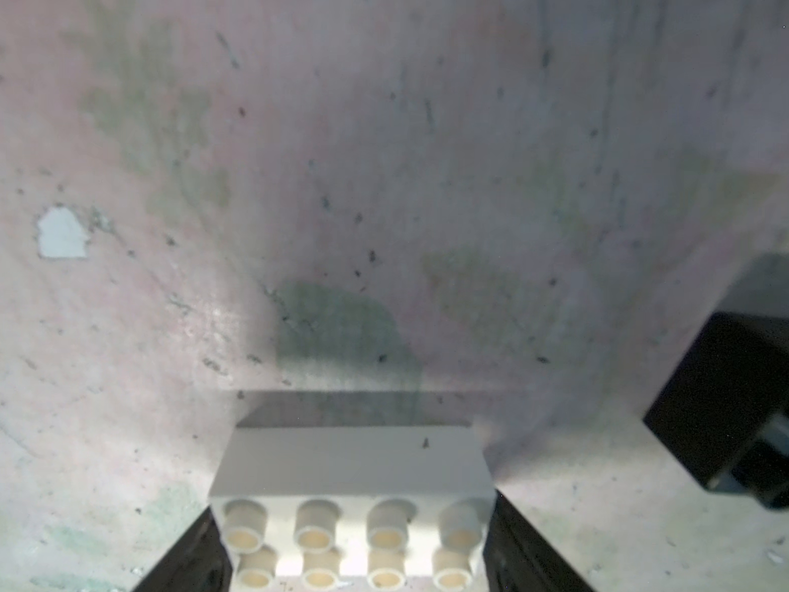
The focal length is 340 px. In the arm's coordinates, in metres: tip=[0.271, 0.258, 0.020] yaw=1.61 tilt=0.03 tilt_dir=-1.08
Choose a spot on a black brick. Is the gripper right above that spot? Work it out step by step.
Black brick: pixel (751, 416)
Spot straight below the gripper: (352, 504)
Offset right in the picture: about 0.079 m
Offset up in the picture: about 0.041 m
Picture right, in the arm's axes = (cos(yaw), sin(yaw)) = (cos(1.61), sin(1.61)) = (-0.039, 0.999)
Picture up, in the arm's axes = (-sin(yaw), cos(yaw)) = (-0.999, -0.039)
Move = offset right * picture right + offset up * picture up = 0.079 * (-0.039, 0.999) + 0.041 * (-0.999, -0.039) = (-0.044, 0.077) m
Target = tip + move = (0.271, 0.258) + (-0.044, 0.077) = (0.227, 0.335) m
Length of the move = sqrt((-0.044)^2 + 0.077^2) = 0.089 m
Lined up (within 0.02 m)? 0.089 >= 0.02, so no
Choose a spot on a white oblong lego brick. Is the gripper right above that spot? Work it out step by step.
White oblong lego brick: pixel (352, 470)
Spot straight below the gripper: (352, 504)
Offset right in the picture: about 0.000 m
Offset up in the picture: about 0.021 m
Picture right, in the arm's axes = (cos(yaw), sin(yaw)) = (cos(1.61), sin(1.61)) = (-0.039, 0.999)
Picture up, in the arm's axes = (-sin(yaw), cos(yaw)) = (-0.999, -0.039)
Move = offset right * picture right + offset up * picture up = 0.000 * (-0.039, 0.999) + 0.021 * (-0.999, -0.039) = (-0.021, -0.001) m
Target = tip + move = (0.271, 0.258) + (-0.021, -0.001) = (0.250, 0.257) m
Length of the move = sqrt((-0.021)^2 + (-0.001)^2) = 0.021 m
Lined up (within 0.02 m)? 0.021 >= 0.02, so no
